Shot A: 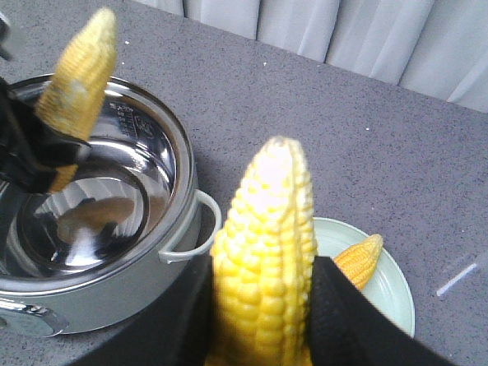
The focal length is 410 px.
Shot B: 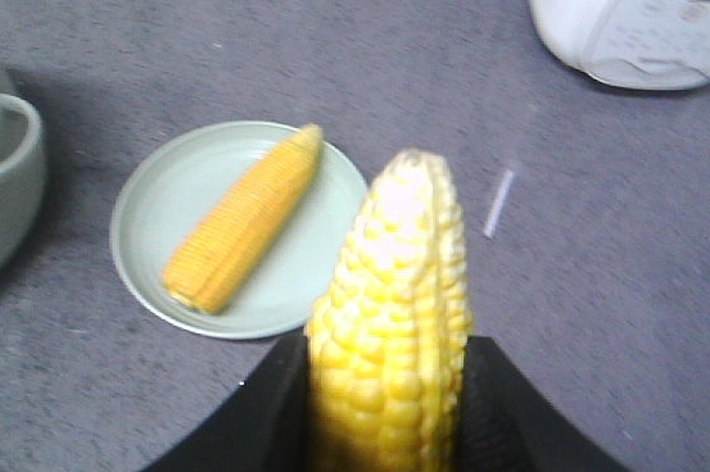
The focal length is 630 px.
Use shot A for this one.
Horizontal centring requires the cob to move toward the right.
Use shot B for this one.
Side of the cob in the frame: left.
